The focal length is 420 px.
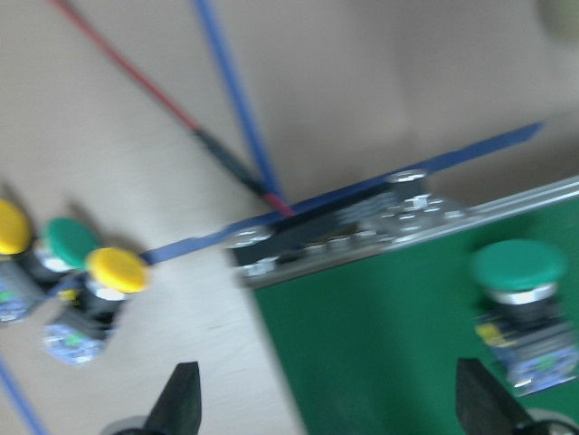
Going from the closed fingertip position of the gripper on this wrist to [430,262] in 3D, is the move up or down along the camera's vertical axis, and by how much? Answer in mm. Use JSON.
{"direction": "up", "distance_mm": 34}

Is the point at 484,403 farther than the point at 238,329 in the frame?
No

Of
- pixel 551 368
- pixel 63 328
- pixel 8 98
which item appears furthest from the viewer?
pixel 63 328

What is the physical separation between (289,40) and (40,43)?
15.3 centimetres

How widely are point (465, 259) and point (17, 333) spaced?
0.31 metres

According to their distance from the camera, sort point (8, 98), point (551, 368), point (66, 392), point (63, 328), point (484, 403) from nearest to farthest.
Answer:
1. point (484, 403)
2. point (551, 368)
3. point (8, 98)
4. point (63, 328)
5. point (66, 392)

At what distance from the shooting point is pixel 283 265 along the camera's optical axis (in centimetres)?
24.3

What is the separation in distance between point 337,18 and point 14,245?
10.11 inches

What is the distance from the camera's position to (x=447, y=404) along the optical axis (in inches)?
9.74

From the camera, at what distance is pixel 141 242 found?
292 mm

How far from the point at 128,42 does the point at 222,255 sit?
15.0 cm

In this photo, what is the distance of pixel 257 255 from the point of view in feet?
0.83

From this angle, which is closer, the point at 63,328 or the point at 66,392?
the point at 63,328

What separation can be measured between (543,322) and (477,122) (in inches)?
5.31

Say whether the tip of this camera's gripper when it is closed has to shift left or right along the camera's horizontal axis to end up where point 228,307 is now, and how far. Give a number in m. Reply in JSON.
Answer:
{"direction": "left", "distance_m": 0.059}

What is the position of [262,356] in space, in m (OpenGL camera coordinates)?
(-0.022, -0.105, -0.322)

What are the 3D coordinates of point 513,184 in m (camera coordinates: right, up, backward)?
(0.157, 0.025, -0.297)

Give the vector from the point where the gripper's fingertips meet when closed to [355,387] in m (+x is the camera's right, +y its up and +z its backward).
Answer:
(0.025, -0.040, -0.084)

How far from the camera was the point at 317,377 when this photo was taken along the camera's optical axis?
0.25m

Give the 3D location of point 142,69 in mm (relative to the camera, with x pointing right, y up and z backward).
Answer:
(-94, 94, -264)

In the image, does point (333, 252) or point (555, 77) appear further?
point (555, 77)

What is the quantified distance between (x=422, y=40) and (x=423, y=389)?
0.22m

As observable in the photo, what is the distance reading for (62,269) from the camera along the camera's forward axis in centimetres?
28.6

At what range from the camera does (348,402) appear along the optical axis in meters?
0.25

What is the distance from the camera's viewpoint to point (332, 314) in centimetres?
23.4

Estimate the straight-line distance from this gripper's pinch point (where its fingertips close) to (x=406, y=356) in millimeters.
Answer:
98

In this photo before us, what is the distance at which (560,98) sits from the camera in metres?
0.29
